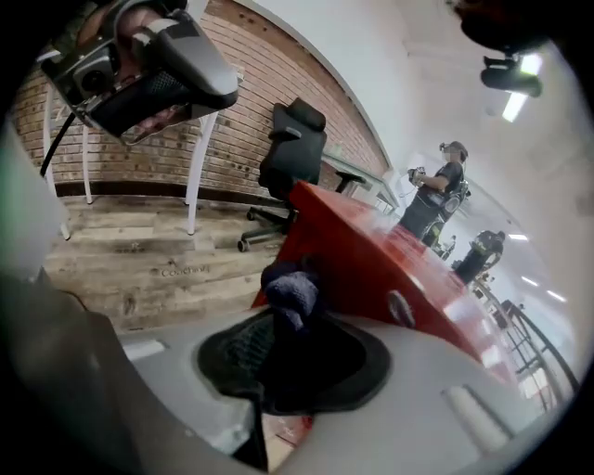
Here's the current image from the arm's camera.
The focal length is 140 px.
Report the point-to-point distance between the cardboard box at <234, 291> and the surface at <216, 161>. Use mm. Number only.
cardboard box not found

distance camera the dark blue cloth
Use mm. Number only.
94

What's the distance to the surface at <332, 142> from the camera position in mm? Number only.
1379

